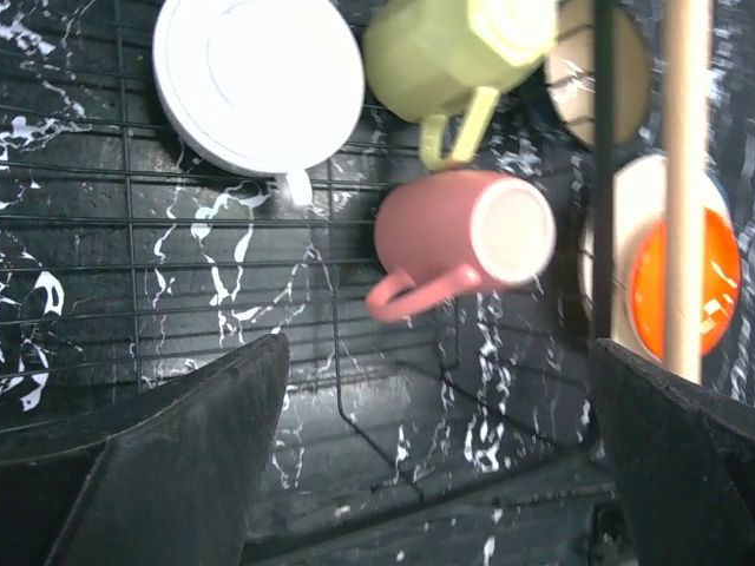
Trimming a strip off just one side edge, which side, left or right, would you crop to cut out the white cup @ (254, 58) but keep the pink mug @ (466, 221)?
Left.
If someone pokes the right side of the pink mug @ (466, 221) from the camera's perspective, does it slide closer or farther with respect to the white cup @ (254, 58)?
Closer.
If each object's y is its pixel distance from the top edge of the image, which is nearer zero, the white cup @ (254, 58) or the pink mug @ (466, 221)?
The white cup.
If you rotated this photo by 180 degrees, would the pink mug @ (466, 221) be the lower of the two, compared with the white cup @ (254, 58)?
No.
